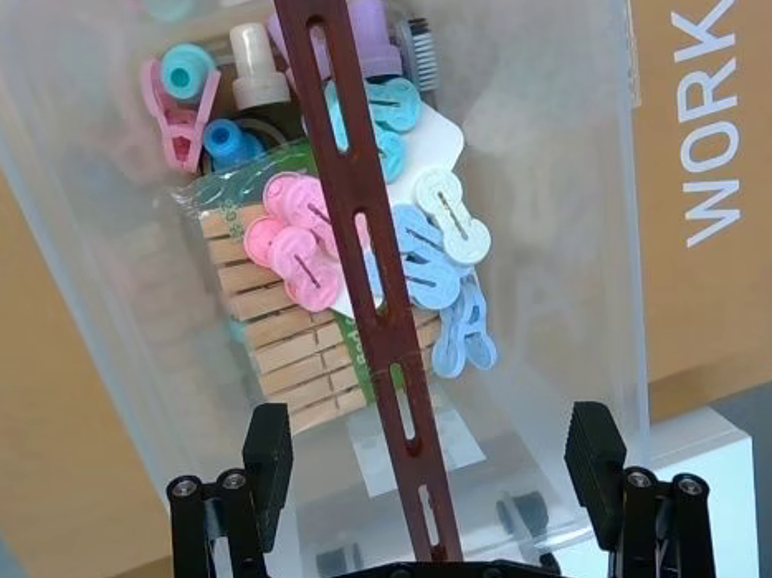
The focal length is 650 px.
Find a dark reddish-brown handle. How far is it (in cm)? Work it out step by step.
Location: (349, 170)
Endpoints: (342, 265), (396, 251)
Size in the image = sqrt((396 - 342)^2 + (265 - 251)^2) = 56 px
True size ≈ 1.7 cm
Depth = focal length * true size / size in the image = 650 * 1.7 / 56 = 19.7 cm
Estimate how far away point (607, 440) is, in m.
0.164
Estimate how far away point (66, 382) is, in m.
0.372
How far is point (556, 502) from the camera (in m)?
0.307
